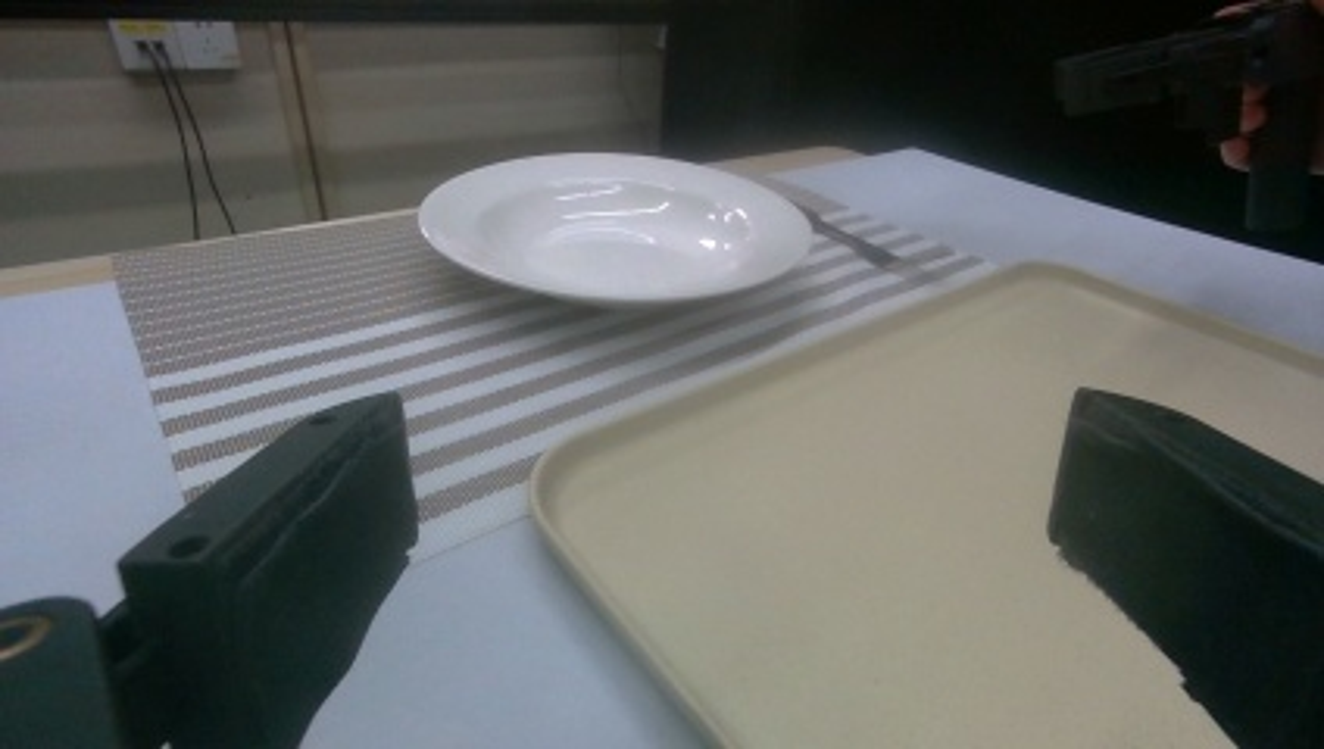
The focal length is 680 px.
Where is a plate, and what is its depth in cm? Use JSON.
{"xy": [607, 229], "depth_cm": 42.6}
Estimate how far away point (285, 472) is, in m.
0.071
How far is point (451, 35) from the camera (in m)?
1.419
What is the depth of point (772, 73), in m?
1.285
